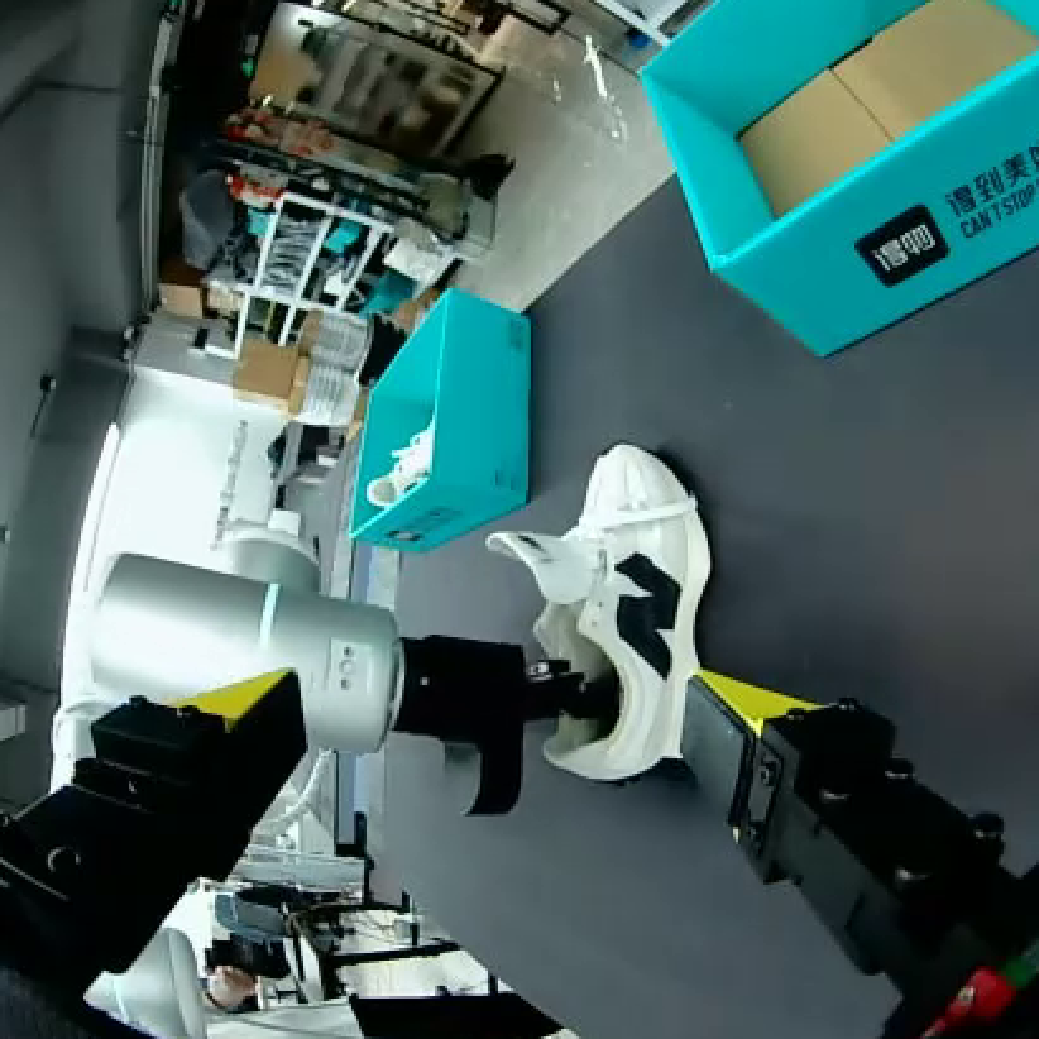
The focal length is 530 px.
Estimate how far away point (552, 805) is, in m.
0.499
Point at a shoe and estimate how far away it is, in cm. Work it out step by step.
Position in the image: (625, 572)
Endpoints: (536, 635), (704, 589)
Apparent size = sqrt((704 - 536)**2 + (635 - 589)**2) = 174 px
Actual size ~ 14.1 cm
Distance from the camera = focal length * actual size / apparent size = 530 * 14.1 / 174 = 42.9 cm
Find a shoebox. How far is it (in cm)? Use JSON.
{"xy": [456, 380], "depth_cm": 67.6}
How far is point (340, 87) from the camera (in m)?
4.080
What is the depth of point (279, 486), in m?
4.518
